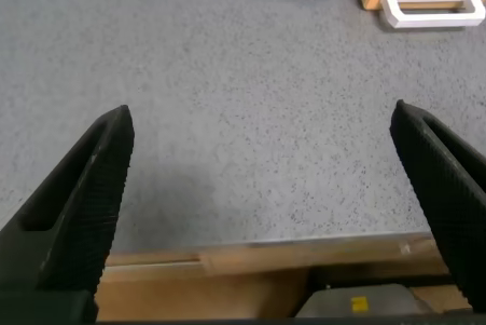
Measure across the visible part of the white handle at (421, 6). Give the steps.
True size ≈ 15.3 cm
Edges: (383, 7), (483, 5)
Size in the image = √((483 − 383)² + (7 − 5)²) = 100 px
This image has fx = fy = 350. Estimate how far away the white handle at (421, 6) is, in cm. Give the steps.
Depth = focal length × true size ÷ size in the image = 350 × 15.3 ÷ 100 = 53.5 cm
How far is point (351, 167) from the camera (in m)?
0.45
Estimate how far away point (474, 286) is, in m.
0.08
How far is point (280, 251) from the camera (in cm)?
42.3
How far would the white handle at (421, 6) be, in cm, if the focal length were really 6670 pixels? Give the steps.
Depth = focal length × true size ÷ size in the image = 6670 × 15.3 ÷ 100 = 1020.5 cm
